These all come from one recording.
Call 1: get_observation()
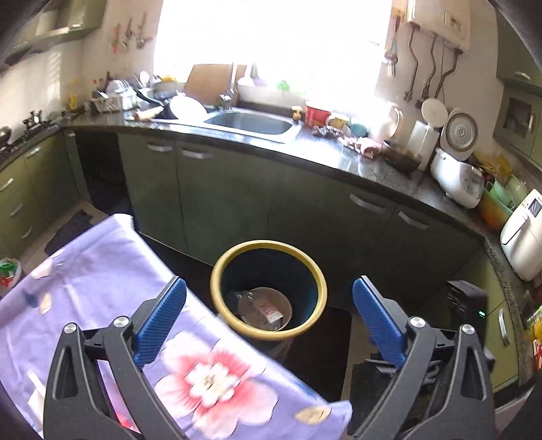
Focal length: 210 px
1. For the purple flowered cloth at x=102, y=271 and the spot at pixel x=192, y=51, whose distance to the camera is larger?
The spot at pixel x=192, y=51.
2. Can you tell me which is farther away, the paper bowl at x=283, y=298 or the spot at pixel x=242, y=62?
The farther one is the spot at pixel x=242, y=62.
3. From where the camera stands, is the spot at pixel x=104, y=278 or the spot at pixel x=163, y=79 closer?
The closer one is the spot at pixel x=104, y=278.
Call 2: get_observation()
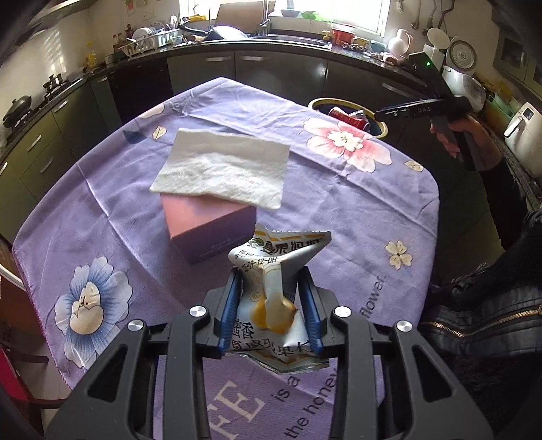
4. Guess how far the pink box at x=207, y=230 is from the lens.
Close to 6.7 in.
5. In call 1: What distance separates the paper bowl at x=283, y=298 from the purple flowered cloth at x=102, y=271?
~17.5 in
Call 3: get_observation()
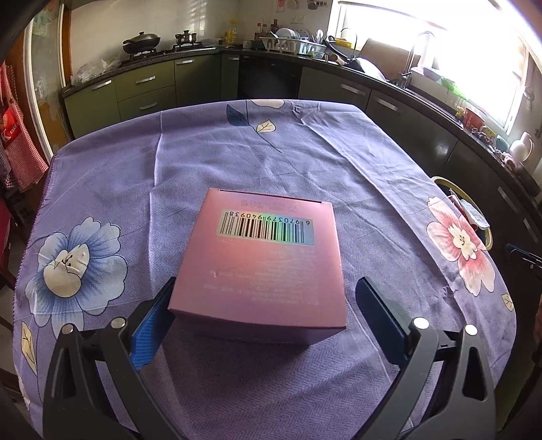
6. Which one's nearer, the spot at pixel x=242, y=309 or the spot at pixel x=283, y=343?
Pretty sure it's the spot at pixel x=242, y=309.
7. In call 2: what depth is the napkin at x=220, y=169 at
The napkin at x=220, y=169 sits about 7.6 in away.
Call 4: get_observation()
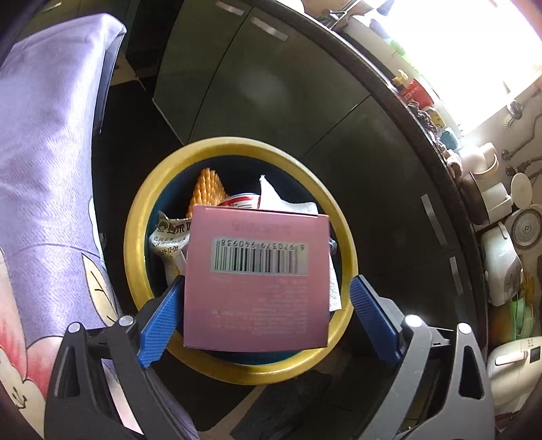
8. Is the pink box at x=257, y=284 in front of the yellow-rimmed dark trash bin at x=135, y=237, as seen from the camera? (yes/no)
yes
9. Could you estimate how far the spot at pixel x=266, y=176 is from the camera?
Estimated at 9.6 in.
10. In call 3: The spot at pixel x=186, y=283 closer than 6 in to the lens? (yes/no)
yes
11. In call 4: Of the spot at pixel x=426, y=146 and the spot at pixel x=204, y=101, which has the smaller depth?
Closer: the spot at pixel x=426, y=146
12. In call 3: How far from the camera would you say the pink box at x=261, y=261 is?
3.7 in or so.
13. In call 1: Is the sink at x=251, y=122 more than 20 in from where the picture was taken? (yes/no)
yes
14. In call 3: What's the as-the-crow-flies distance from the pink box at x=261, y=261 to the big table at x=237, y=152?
roughly 7.6 in
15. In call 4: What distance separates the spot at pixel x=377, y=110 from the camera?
About 13.4 in from the camera.
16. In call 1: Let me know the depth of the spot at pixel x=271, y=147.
Approximately 24.2 in.
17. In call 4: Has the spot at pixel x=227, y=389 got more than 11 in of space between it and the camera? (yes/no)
yes
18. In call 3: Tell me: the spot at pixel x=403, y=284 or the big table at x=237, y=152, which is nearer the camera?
The spot at pixel x=403, y=284.
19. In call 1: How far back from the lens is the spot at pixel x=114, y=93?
Maybe 36.5 in.
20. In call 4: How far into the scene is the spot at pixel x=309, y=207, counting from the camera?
9.4 in or so.
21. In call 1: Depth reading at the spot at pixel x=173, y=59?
41.0 in or so.
